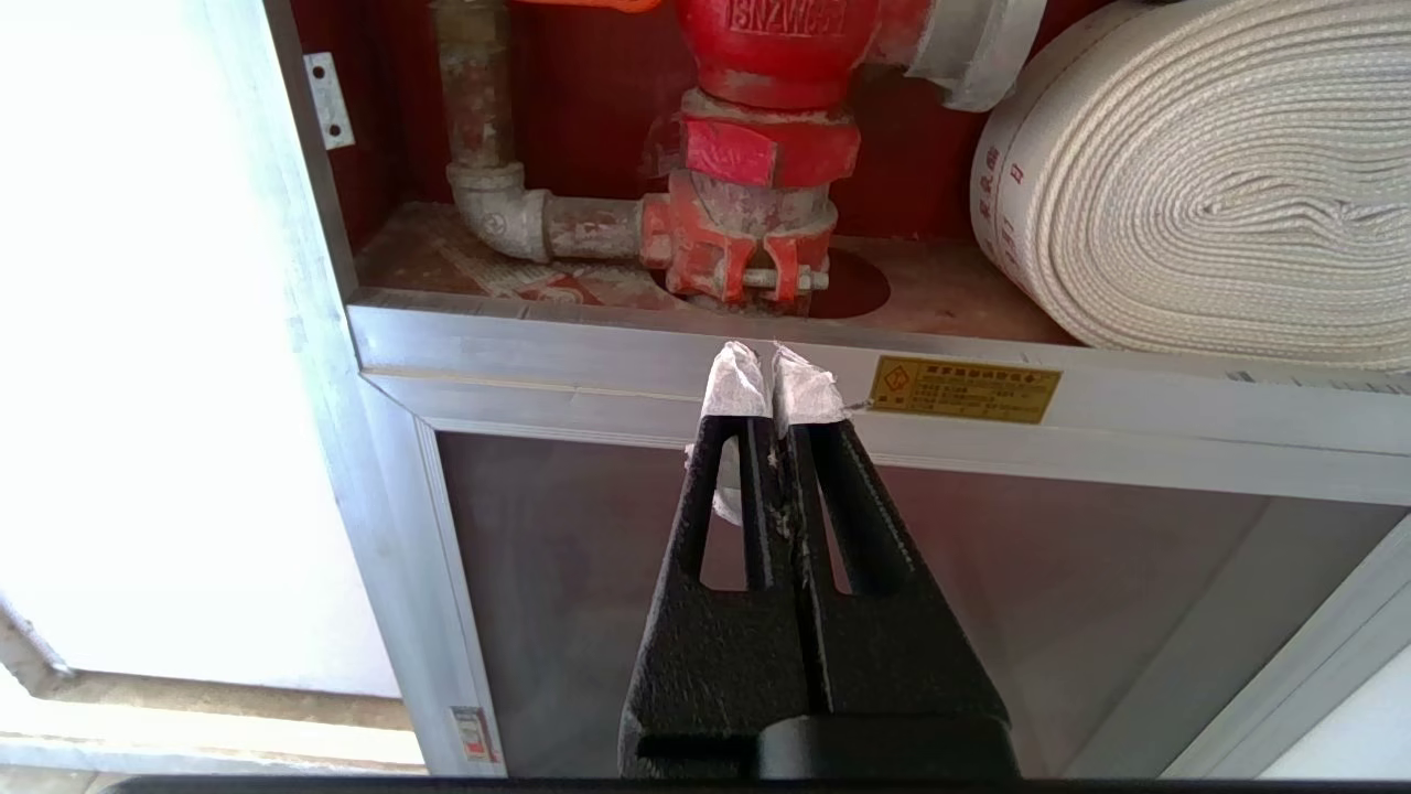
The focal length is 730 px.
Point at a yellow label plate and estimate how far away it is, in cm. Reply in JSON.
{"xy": [966, 389], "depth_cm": 37.2}
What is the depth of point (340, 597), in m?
0.862
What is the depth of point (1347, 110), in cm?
32.7
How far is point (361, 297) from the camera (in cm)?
36.3
